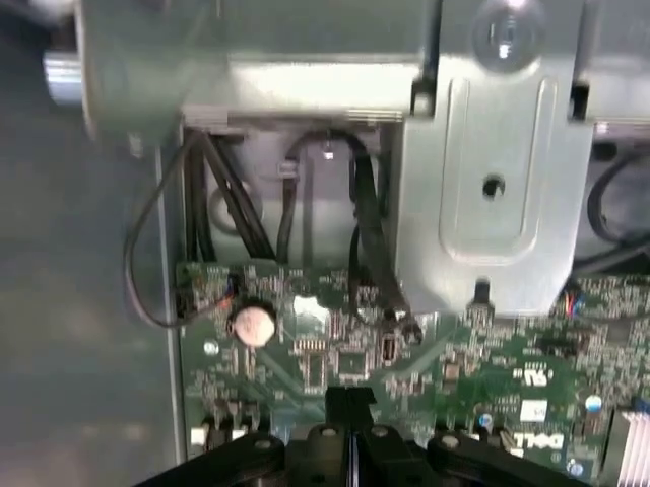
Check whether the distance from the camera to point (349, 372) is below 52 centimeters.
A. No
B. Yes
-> B.
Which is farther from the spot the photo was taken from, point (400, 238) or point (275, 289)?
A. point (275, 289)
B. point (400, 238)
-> A.
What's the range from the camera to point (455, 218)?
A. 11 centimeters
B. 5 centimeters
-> A.
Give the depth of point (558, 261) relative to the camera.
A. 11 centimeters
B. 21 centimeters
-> A.
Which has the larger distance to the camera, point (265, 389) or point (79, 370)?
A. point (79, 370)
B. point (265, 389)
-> B.
